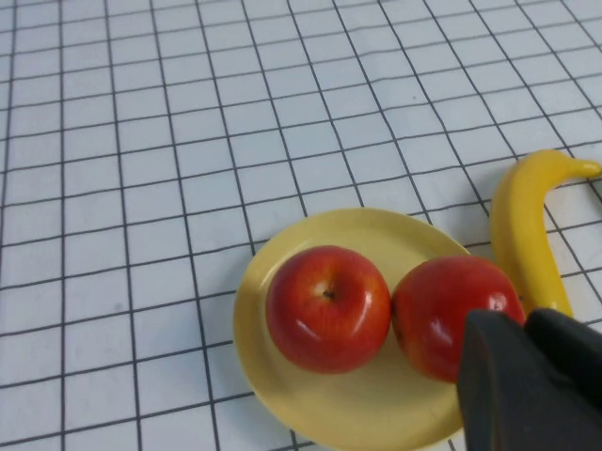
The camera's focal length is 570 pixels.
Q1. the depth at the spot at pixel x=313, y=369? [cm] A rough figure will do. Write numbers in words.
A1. thirty-four centimetres

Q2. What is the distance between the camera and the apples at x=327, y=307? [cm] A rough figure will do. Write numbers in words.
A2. thirty-three centimetres

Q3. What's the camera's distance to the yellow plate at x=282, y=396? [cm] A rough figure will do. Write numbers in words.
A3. thirty-seven centimetres

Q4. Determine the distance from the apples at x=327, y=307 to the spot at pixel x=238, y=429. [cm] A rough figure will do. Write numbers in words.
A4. ten centimetres

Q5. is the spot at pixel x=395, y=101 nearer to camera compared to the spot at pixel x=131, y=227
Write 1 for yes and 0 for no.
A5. 0

